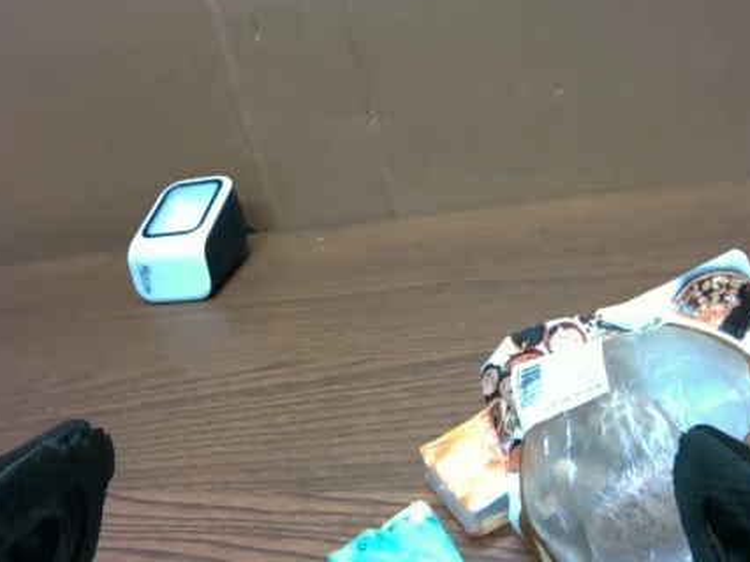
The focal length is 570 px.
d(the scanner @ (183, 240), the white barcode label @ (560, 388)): 0.413 m
